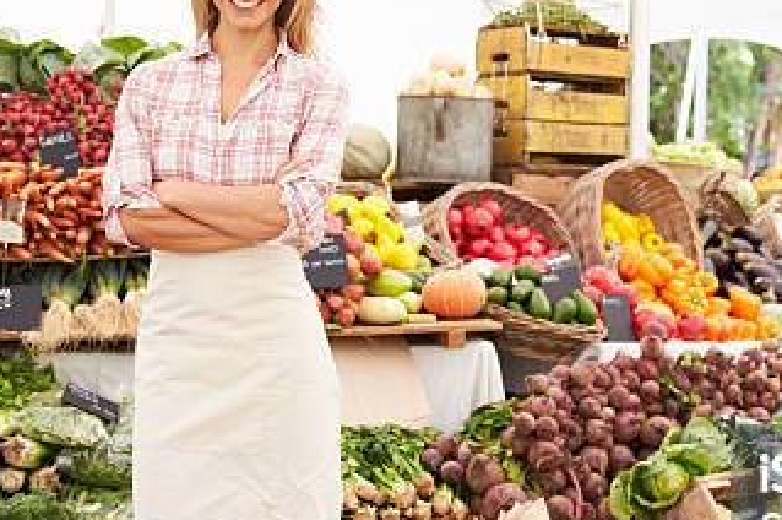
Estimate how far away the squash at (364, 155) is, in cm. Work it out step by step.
Endpoints: (366, 123), (366, 181)
True size ≈ 22.4 cm
Size in the image = 181 - 123 = 58 px
Focal length ≈ 1500 px
Distance from the camera = focal length × true size / size in the image = 1500 × 22.4 / 58 = 579.3 cm
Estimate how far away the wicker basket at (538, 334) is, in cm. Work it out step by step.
Endpoints: (487, 313), (603, 334)
True size ≈ 36.6 cm
Size in the image = √((603 - 487)² + (334 - 313)²) = 118 px
Distance from the camera = focal length × true size / size in the image = 1500 × 36.6 / 118 = 465.3 cm
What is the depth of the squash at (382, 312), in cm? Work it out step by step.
Endpoints: (356, 311), (408, 311)
True size ≈ 15.2 cm
Size in the image = 408 - 356 = 52 px
Distance from the camera = focal length × true size / size in the image = 1500 × 15.2 / 52 = 438.5 cm
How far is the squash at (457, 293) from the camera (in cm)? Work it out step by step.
Endpoints: (421, 293), (487, 293)
True size ≈ 20.1 cm
Size in the image = 487 - 421 = 66 px
Distance from the camera = focal length × true size / size in the image = 1500 × 20.1 / 66 = 456.8 cm
